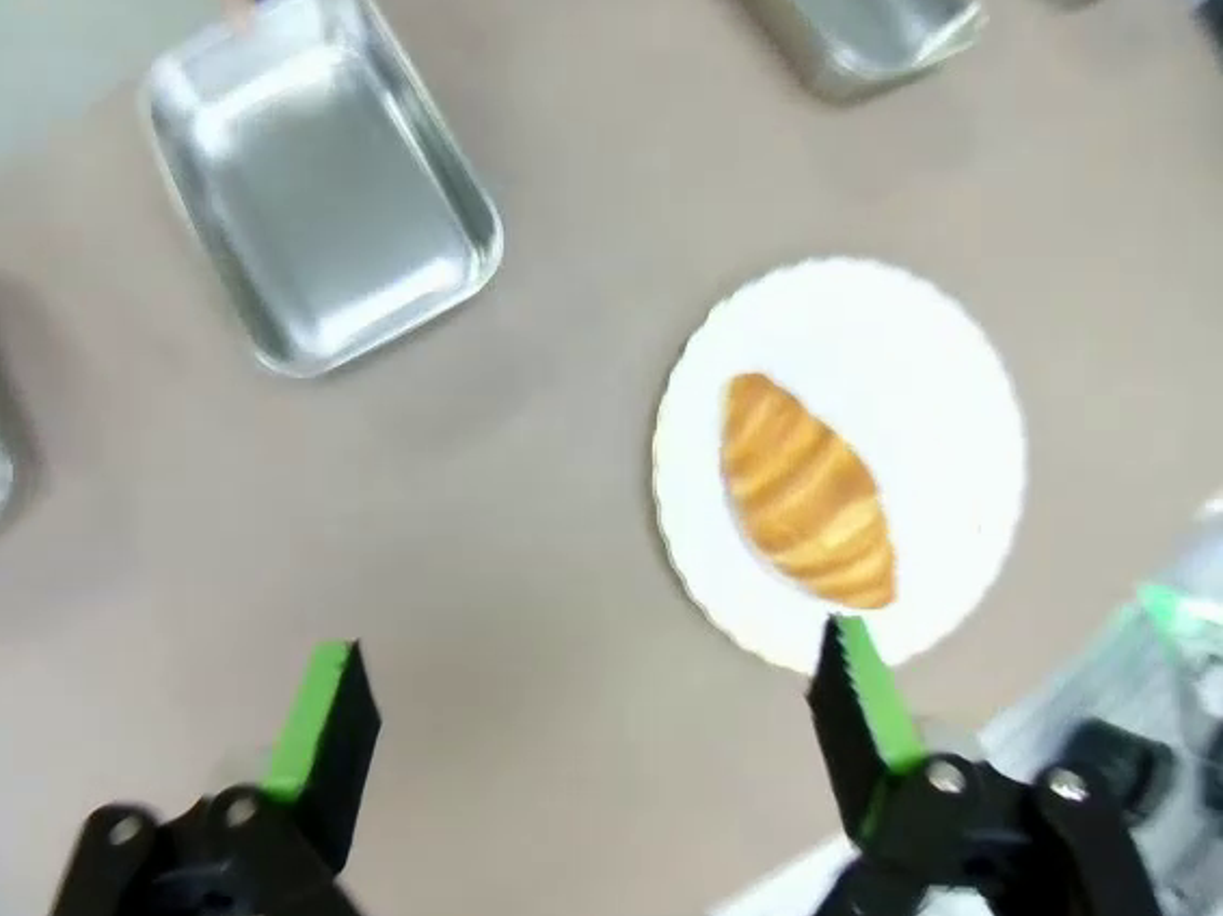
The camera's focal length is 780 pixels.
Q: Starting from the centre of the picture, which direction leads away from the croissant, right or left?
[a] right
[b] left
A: b
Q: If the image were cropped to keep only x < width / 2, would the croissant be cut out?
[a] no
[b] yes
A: b
